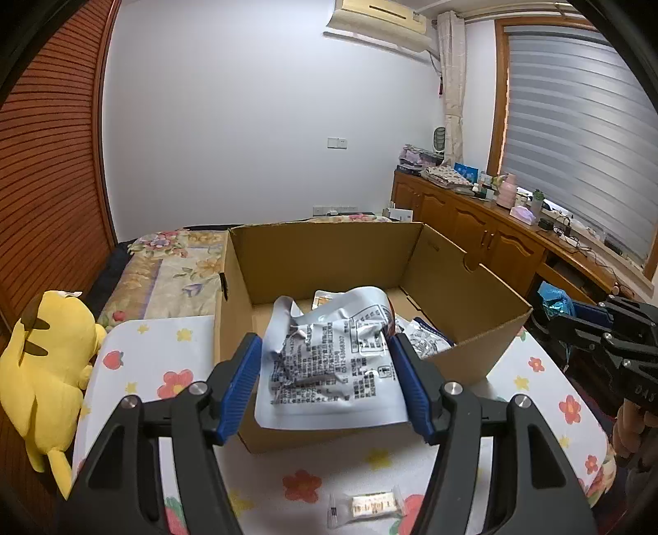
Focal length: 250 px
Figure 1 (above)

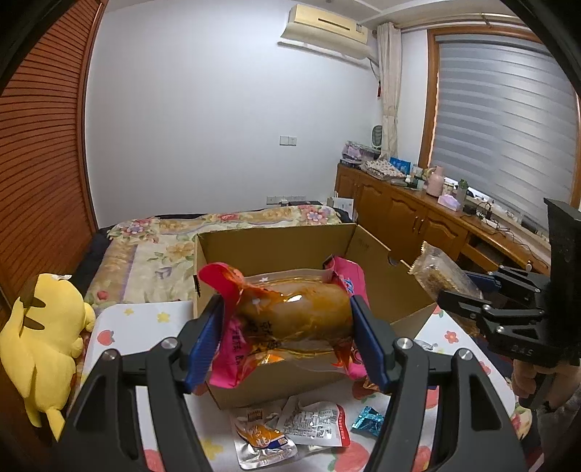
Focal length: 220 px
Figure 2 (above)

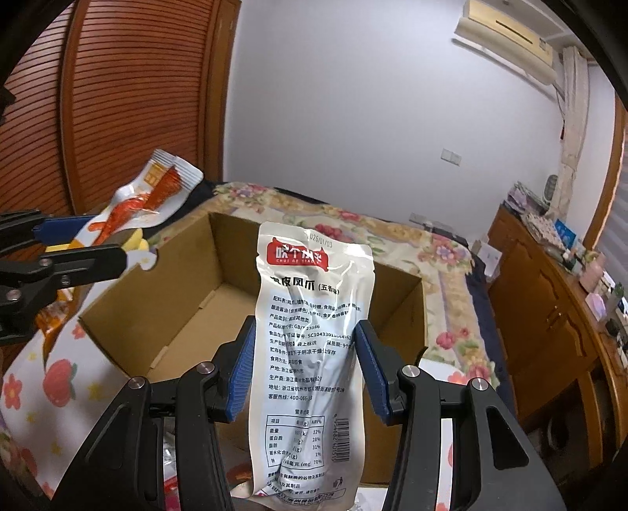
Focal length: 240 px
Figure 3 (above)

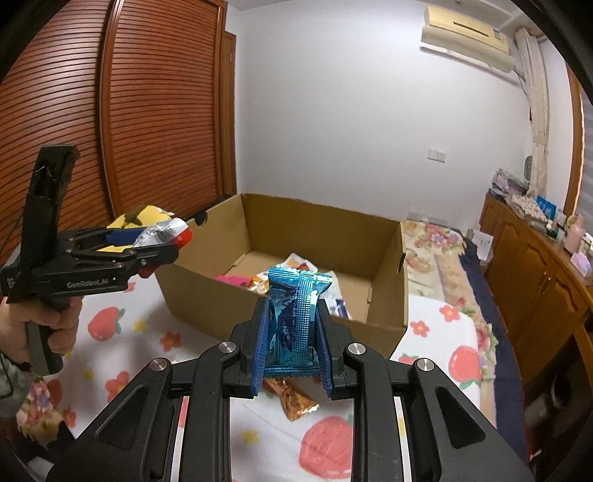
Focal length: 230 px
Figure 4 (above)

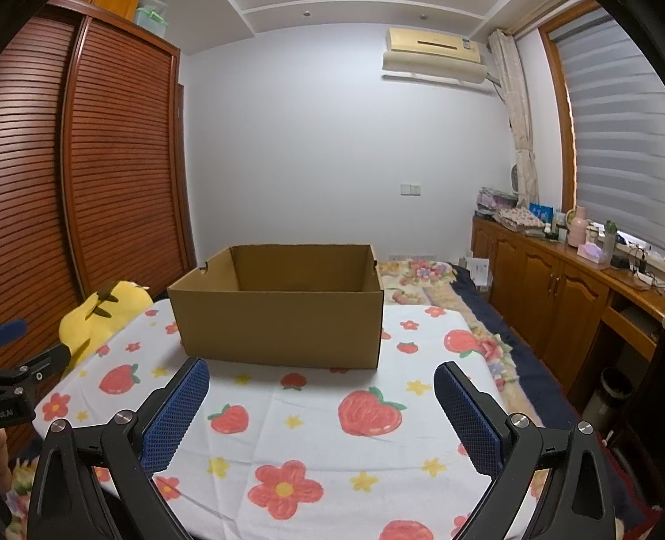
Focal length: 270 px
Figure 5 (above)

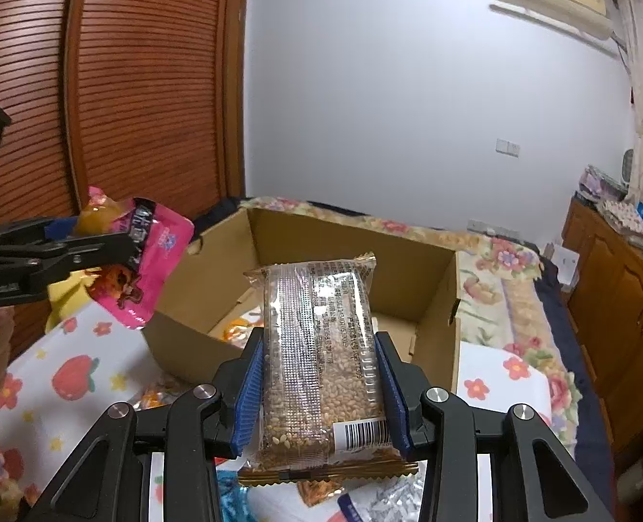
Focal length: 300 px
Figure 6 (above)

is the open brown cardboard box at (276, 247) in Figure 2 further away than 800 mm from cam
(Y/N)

N.

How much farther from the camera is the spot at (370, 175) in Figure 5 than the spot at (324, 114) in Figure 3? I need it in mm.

446 mm.

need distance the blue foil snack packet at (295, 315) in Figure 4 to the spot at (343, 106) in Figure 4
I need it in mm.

Roughly 2042 mm.

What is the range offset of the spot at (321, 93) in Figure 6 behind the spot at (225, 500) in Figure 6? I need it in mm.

Roughly 1680 mm.

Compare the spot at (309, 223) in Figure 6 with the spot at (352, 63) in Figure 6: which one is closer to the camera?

The spot at (309, 223) in Figure 6.

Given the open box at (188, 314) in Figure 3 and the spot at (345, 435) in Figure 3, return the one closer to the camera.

The spot at (345, 435) in Figure 3.

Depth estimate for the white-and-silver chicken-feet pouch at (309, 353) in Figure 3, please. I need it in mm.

Roughly 104 mm.

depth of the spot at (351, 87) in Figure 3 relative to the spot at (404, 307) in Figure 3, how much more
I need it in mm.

Roughly 1183 mm.

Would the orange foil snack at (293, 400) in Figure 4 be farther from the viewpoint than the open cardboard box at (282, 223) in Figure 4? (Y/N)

N.

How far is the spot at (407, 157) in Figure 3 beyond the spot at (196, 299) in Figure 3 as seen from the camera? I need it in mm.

Roughly 1326 mm.

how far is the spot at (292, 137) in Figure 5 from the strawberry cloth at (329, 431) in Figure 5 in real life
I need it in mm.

Roughly 2178 mm.

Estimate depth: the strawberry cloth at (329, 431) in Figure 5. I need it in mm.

Roughly 263 mm.

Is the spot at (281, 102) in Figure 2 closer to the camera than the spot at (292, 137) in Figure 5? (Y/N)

Y.

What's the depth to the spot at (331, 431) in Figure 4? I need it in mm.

Roughly 178 mm.

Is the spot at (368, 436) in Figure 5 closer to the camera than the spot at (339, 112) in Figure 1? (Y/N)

Y.

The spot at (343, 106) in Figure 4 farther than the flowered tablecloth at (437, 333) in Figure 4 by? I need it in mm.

Roughly 1386 mm.

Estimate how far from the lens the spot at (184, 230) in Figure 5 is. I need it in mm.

Roughly 1330 mm.

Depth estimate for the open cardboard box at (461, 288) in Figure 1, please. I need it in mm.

Roughly 313 mm.

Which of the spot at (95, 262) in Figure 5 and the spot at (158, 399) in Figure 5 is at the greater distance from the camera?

The spot at (95, 262) in Figure 5.

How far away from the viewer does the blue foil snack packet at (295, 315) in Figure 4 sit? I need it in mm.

Roughly 110 mm.

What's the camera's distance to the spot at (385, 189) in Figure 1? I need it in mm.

Roughly 2250 mm.

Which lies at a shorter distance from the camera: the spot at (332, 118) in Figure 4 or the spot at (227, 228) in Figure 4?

The spot at (227, 228) in Figure 4.

